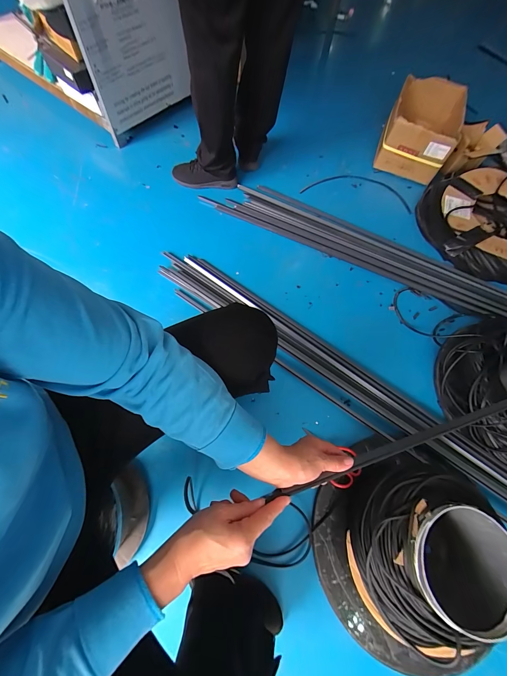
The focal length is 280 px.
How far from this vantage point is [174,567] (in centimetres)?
29.1

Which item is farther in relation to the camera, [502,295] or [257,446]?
[502,295]

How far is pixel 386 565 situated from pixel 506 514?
450mm

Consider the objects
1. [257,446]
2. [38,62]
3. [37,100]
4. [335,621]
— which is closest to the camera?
[257,446]

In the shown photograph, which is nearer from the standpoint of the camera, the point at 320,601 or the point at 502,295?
the point at 320,601

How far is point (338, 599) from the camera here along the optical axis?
2.093 feet

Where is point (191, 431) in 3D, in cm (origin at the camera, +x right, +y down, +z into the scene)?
(-7.5, 11.2, 34.1)

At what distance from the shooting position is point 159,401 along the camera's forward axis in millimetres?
322

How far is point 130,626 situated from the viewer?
264 millimetres

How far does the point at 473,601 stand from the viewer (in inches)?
24.16

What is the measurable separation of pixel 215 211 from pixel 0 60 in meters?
1.14

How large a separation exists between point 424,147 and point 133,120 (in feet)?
3.77

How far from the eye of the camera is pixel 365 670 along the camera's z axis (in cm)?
60.1

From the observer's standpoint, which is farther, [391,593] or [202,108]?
[202,108]

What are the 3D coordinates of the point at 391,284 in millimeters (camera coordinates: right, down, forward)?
(492, -191, 1012)

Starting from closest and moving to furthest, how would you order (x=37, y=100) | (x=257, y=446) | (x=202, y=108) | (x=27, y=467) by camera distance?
1. (x=27, y=467)
2. (x=257, y=446)
3. (x=202, y=108)
4. (x=37, y=100)

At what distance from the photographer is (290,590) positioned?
0.66 meters

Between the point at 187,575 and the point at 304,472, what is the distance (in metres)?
0.17

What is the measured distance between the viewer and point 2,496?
21.3cm

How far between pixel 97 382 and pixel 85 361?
0.127 feet

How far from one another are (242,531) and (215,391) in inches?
6.17

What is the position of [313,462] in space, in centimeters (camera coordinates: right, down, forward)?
(7.8, 16.3, 37.3)

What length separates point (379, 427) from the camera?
2.611 feet
